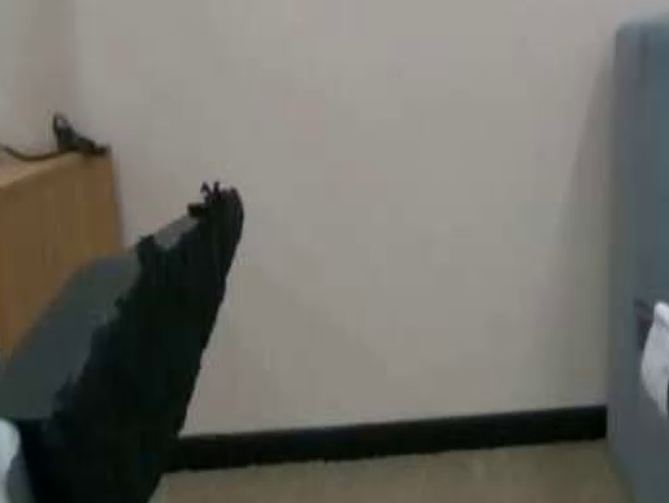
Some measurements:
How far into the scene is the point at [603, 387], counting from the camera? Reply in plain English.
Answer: The point at [603, 387] sits 109.3 cm from the camera.
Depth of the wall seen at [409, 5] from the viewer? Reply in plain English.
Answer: As far as I can tell, the wall seen at [409, 5] is 102.0 cm from the camera.
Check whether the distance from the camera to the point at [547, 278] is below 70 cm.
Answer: no
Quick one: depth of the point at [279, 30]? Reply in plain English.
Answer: In camera coordinates, the point at [279, 30] has a depth of 104.7 cm.
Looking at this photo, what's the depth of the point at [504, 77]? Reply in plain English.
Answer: In camera coordinates, the point at [504, 77] has a depth of 102.1 cm.
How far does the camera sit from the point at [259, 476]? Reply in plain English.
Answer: The camera is separated from the point at [259, 476] by 112.6 cm.
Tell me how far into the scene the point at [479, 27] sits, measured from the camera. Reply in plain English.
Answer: Relative to the camera, the point at [479, 27] sits at a depth of 101.3 cm.
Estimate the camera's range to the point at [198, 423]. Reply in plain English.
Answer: From where the picture was taken, the point at [198, 423] is about 116.5 cm away.
